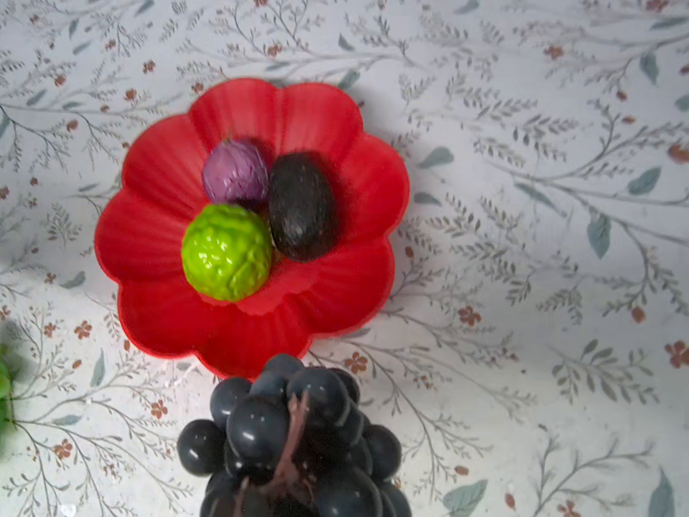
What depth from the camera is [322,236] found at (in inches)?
13.47

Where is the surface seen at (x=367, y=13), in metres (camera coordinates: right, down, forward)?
(0.018, -0.239, 0.481)

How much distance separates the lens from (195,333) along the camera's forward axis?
330mm

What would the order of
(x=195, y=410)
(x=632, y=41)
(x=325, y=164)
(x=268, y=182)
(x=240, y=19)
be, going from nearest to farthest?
(x=195, y=410) < (x=268, y=182) < (x=325, y=164) < (x=632, y=41) < (x=240, y=19)

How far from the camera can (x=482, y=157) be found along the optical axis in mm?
412

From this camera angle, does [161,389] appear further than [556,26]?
No

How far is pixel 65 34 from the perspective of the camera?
0.498m

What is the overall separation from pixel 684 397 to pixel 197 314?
1.113 ft

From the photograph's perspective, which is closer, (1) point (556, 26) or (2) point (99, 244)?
(2) point (99, 244)

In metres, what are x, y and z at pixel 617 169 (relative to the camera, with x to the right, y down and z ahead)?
(0.205, -0.064, 0.403)

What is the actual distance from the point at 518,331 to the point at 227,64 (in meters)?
0.369

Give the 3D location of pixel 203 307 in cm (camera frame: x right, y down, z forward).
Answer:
(-12.2, 3.9, 35.8)

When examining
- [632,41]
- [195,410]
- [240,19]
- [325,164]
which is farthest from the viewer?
[240,19]

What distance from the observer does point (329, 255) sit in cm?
37.3

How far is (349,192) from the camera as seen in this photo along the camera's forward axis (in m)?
0.381

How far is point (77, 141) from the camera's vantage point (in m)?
0.435

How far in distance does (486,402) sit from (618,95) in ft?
0.883

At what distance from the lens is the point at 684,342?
352mm

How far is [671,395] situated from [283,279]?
0.882 feet

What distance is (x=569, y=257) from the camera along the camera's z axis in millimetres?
376

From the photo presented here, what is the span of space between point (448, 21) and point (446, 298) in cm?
26.9

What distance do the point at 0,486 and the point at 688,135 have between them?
612mm

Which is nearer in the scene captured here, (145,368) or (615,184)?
(145,368)
